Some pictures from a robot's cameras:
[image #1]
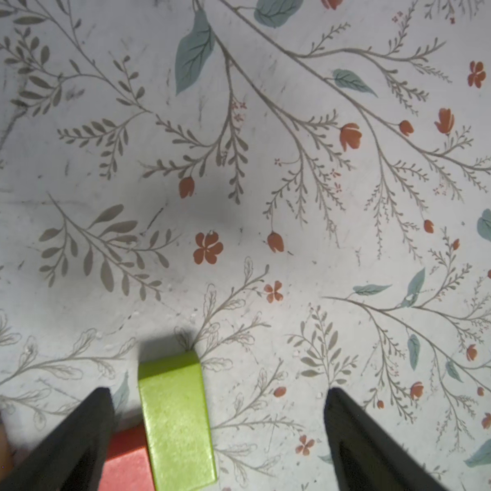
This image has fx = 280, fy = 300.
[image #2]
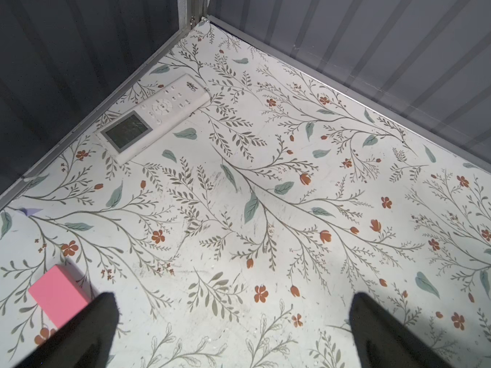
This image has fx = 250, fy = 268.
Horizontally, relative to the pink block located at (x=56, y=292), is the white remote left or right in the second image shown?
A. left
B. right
B.
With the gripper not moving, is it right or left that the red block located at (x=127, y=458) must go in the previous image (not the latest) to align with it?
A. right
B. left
A.
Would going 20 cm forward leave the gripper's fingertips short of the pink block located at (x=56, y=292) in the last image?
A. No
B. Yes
A.
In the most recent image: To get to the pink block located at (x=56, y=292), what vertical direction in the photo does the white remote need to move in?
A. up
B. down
B.
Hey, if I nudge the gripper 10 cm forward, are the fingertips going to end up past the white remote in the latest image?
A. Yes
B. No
B.
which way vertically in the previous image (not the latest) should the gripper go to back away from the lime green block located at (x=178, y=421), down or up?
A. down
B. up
B.
